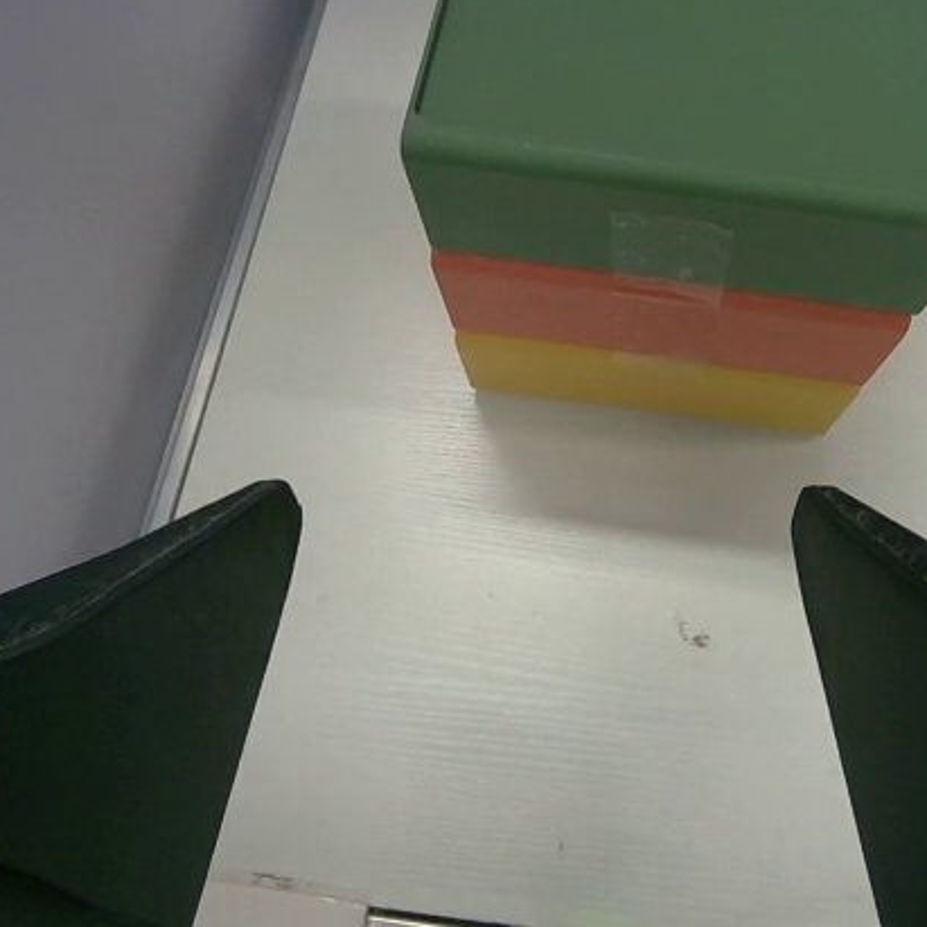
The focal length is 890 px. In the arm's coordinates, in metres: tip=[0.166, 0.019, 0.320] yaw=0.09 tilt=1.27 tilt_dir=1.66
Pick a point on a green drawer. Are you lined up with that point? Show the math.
Green drawer: at (704, 68)
Where the gripper would land if lowered vertically: (565, 669)
Error right in the picture: about 0.048 m
Error up in the picture: about 0.179 m
Picture right, in the arm's axes = (cos(yaw), sin(yaw)) = (cos(0.09), sin(0.09)) = (0.996, 0.090)
Picture up, in the arm's axes = (-sin(yaw), cos(yaw)) = (-0.090, 0.996)
Move = error right * picture right + error up * picture up = 0.048 * (0.996, 0.090) + 0.179 * (-0.090, 0.996) = (0.032, 0.183) m
Goal = tip + move = (0.166, 0.019) + (0.032, 0.183) = (0.198, 0.202) m
Distance to move = sqrt(0.032^2 + 0.183^2) = 0.186 m
Lined up (within 0.02 m)? 0.186 >= 0.02, so no
